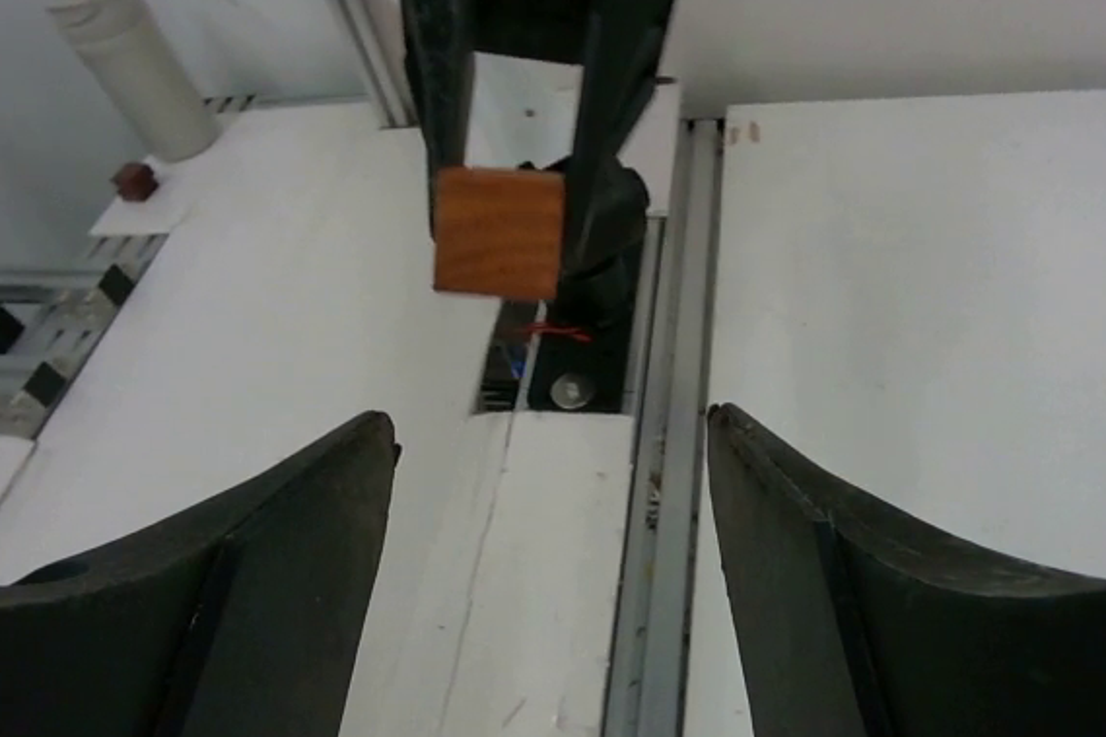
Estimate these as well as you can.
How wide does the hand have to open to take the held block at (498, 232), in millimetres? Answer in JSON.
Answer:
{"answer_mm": 31}
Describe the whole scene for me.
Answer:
Two open dark jaws reach in from the bottom of the view over a white work surface with a metal rail running through it. Beyond them, another black gripper holds a reddish-brown wooden block. On the left are a pale cylinder, a small dark reddish cube and some metal framing.
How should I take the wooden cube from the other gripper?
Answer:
Close on its free faces without hitting the other gripper's fingers, and have that gripper let go only once you have a firm hold.
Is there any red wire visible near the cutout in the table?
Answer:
Yes, a bit of thin red wire shows at the cutout by the black arm's base.
